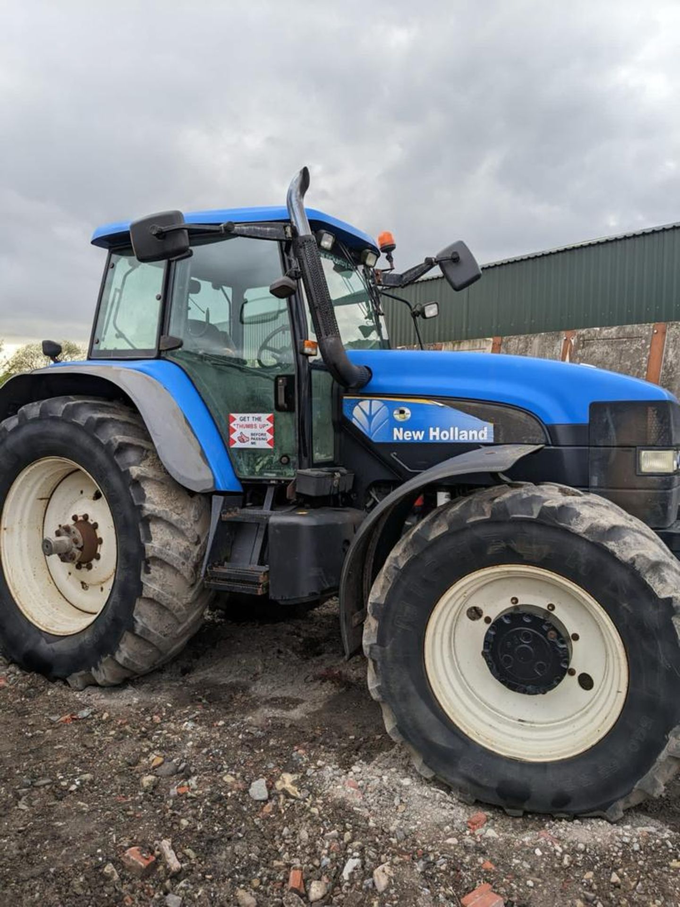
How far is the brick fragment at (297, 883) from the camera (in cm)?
196.6
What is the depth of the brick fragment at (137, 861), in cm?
200.6
